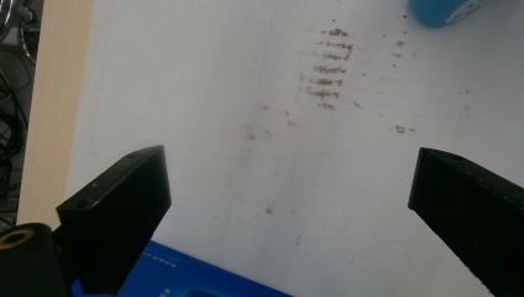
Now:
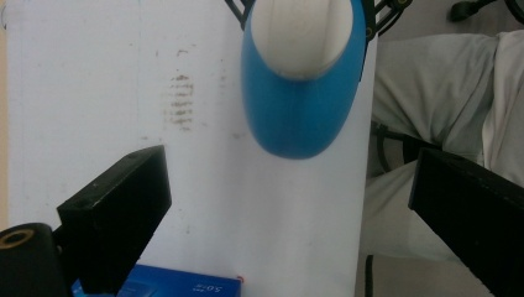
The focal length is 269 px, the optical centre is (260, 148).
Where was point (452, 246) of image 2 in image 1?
on the gripper
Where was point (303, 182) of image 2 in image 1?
hidden
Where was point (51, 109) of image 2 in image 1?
[143, 46]
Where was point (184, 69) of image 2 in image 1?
[344, 21]
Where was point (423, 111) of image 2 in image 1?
out of view
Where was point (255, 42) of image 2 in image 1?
moved
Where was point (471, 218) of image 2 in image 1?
on the gripper
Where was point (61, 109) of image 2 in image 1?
[156, 49]
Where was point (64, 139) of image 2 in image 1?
[154, 89]
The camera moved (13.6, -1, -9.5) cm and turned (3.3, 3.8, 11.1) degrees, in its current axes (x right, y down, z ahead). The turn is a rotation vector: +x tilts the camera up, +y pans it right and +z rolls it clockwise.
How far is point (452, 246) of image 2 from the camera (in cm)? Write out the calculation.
In image 1: it moves with the camera, so can't triangulate
Depth ≈ 7.8 cm
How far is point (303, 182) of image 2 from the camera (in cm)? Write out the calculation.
In image 1: hidden, so can't triangulate
Depth ≈ 33.2 cm
